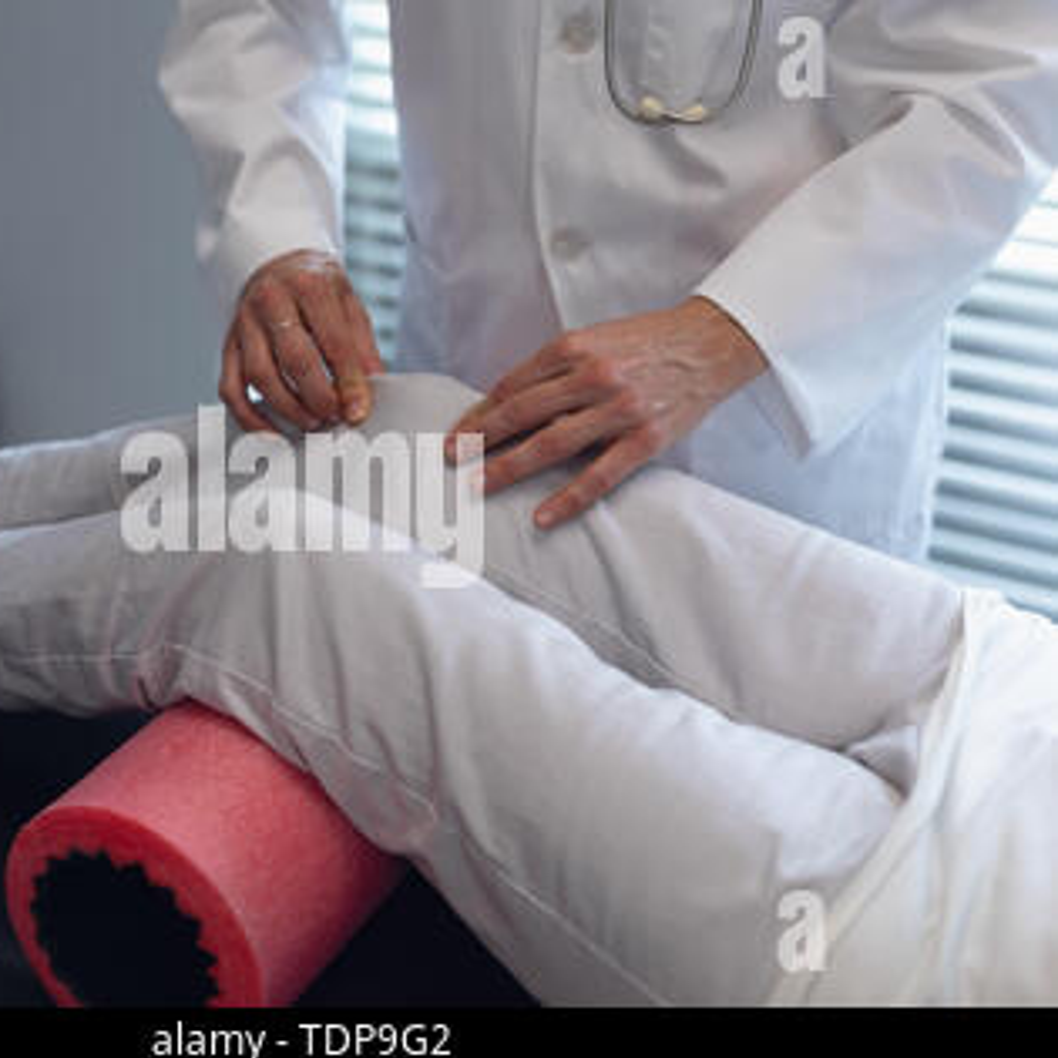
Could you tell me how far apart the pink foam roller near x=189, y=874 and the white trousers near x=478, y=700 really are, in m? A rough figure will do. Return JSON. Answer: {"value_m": 0.21}
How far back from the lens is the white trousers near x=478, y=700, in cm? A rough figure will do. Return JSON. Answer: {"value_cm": 149}
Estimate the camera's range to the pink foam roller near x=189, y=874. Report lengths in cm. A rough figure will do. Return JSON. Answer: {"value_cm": 148}
